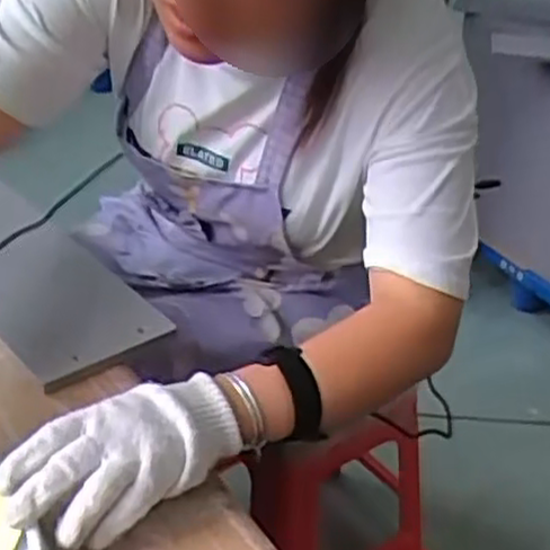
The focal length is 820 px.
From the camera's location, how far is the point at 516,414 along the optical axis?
2052 mm

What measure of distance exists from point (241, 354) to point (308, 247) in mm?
140

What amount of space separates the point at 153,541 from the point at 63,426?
101 mm

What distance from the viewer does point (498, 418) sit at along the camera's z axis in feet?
6.67

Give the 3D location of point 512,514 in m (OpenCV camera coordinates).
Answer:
(0.498, 0.503, 1.669)

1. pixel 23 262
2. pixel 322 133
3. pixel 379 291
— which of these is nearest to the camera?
pixel 379 291

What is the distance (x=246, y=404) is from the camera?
23.84 inches

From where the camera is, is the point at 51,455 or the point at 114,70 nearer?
the point at 51,455

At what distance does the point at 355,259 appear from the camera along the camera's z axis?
95.5cm

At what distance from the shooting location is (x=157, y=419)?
1.839ft

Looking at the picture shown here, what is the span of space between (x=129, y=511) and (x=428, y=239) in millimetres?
323

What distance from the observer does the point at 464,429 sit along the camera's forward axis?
6.389 feet

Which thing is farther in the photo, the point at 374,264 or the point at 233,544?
the point at 374,264

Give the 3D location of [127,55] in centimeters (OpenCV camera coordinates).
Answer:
(-13.1, -19.6, 76.7)

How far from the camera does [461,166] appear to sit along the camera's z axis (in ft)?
2.25

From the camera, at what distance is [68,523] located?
529mm

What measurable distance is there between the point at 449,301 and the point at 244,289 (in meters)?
0.32

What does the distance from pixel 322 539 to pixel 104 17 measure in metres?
1.06

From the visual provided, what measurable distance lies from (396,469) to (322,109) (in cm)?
86.4

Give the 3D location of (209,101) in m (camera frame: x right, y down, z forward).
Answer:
(-0.060, -0.161, 0.789)

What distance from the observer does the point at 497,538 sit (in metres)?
1.56

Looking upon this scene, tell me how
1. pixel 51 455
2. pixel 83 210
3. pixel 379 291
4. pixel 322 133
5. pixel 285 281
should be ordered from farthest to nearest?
1. pixel 83 210
2. pixel 285 281
3. pixel 322 133
4. pixel 379 291
5. pixel 51 455

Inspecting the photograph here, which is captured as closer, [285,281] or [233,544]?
[233,544]
